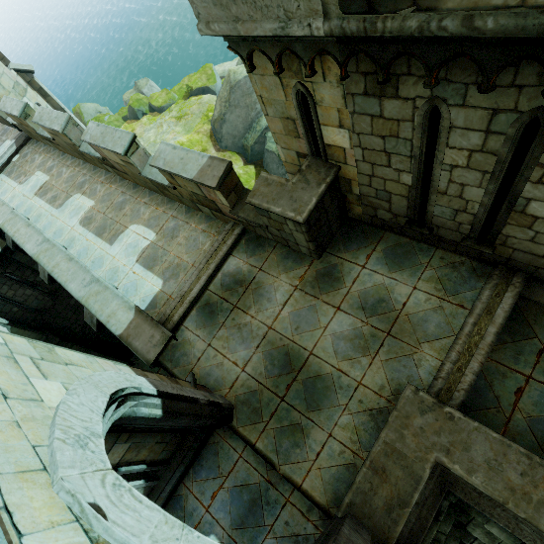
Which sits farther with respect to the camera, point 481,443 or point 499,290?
point 499,290

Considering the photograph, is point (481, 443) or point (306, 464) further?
point (306, 464)

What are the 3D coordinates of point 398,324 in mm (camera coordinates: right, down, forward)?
(2225, 954, 5702)

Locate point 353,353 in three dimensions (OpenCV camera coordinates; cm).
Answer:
(146, 148, 572)

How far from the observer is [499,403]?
4.82 metres

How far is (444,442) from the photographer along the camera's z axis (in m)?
4.27

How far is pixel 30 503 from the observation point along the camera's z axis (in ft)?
4.79

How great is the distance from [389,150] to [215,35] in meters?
2.90

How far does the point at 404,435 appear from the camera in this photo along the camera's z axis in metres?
4.43

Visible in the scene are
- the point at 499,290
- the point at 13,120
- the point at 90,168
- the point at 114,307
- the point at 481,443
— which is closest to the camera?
the point at 481,443

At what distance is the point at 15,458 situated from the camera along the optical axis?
1656 mm

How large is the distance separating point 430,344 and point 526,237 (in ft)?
6.82

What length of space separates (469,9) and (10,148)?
1866 cm

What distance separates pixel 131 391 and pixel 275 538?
11.7ft

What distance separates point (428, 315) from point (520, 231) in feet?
5.89

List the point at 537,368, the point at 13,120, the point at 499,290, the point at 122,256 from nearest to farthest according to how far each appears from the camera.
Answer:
the point at 537,368
the point at 499,290
the point at 122,256
the point at 13,120

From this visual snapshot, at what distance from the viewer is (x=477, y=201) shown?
467 cm

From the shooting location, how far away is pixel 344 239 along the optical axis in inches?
268

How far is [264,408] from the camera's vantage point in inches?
227

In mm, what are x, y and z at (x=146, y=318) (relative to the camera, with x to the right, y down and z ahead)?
(-2903, 1098, 7138)

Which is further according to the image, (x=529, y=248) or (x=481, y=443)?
(x=529, y=248)

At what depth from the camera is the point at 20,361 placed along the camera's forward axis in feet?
8.68

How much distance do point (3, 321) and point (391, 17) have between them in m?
16.9
